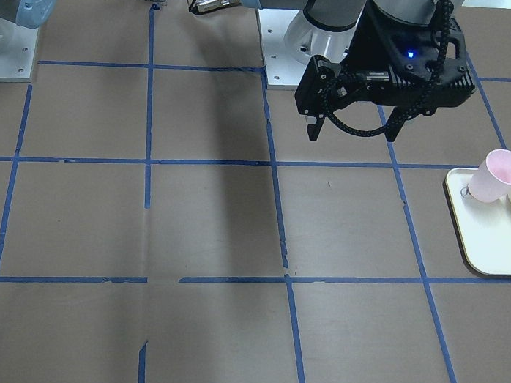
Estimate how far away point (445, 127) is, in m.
1.042
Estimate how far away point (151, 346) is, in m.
0.798
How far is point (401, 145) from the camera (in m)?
1.016
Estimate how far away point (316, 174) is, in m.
0.973
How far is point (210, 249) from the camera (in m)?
0.883
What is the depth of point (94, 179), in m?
0.945
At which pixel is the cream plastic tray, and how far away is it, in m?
(491, 233), 0.922 m
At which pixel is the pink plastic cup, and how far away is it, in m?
(500, 170), 0.942 m
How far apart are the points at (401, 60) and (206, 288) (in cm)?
51.8
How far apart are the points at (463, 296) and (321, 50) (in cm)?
55.5
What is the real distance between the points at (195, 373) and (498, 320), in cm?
51.1
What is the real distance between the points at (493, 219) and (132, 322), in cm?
68.3
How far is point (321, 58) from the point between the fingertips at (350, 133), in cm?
12.0
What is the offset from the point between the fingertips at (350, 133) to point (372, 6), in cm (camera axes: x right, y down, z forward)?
-2.5, -9.4, -14.1
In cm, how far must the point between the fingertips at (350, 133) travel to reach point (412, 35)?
17.2
